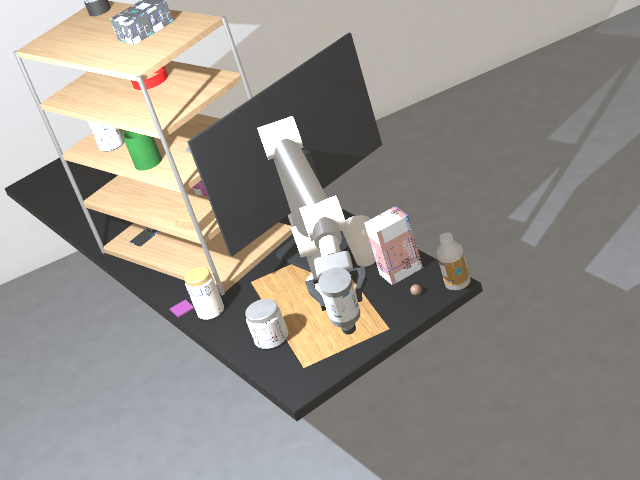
Q: Would a ruler show the mug located at (142, 150) as wider than 0.03 m? True or false?
A: True.
Q: Can you tell how far the box located at (199, 212) is from the camera? Use m.
A: 3.35 m.
